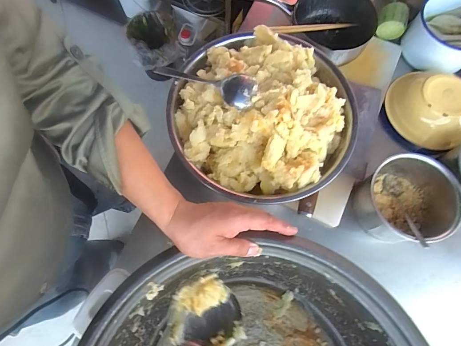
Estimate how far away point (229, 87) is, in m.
0.50
